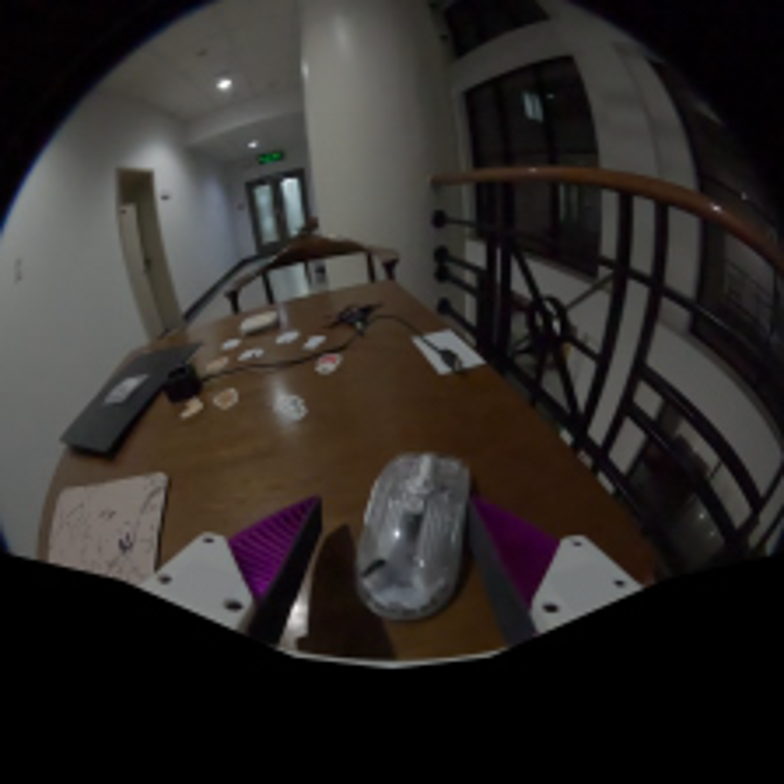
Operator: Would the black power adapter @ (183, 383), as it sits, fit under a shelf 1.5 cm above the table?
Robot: no
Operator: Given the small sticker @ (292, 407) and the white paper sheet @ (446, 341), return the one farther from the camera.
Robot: the white paper sheet
